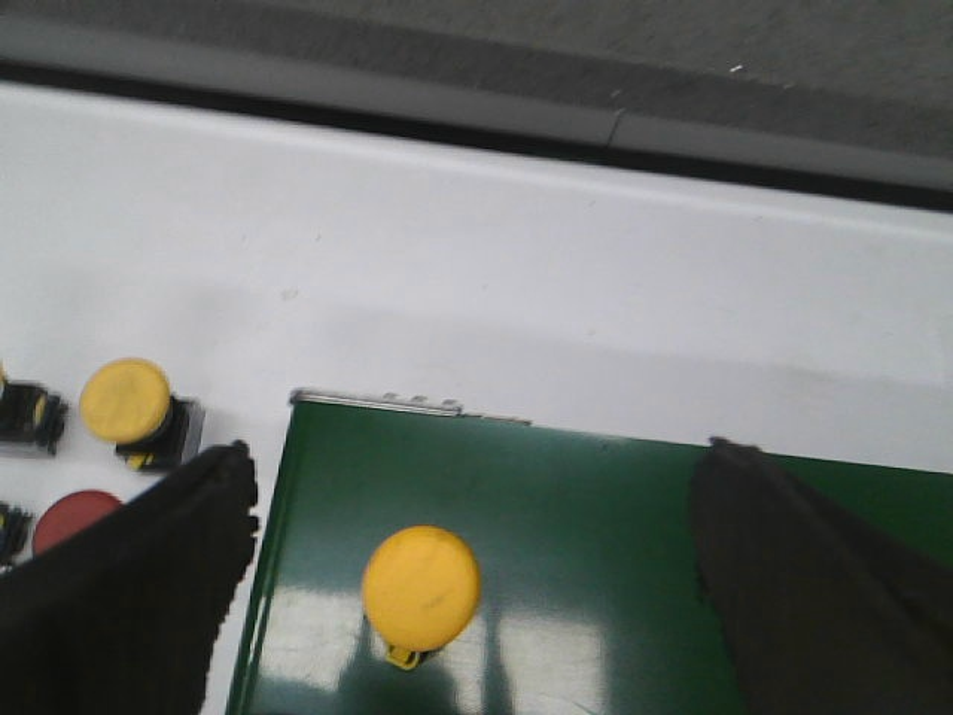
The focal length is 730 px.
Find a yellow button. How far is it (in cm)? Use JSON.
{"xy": [422, 577], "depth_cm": 24.6}
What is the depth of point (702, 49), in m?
0.397
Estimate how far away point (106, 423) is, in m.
0.314
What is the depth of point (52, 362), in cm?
40.0
